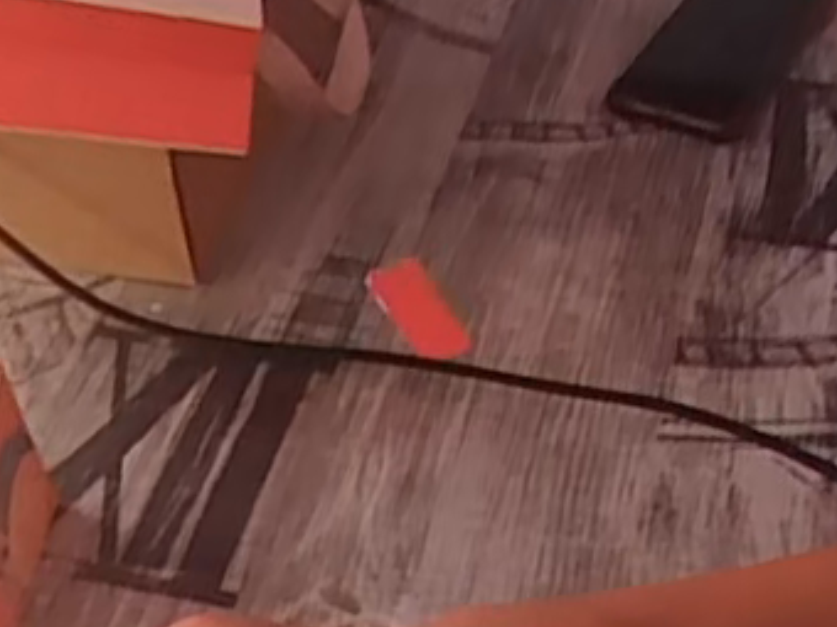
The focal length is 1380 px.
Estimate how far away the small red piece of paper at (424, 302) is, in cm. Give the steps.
Edges: (385, 265), (453, 359)
True size ≈ 5.6 cm
Size in pixels = sqrt((453 - 385)^2 + (359 - 265)^2) = 116 px
Depth = focal length * true size / size in pixels = 1380 * 5.6 / 116 = 66.6 cm
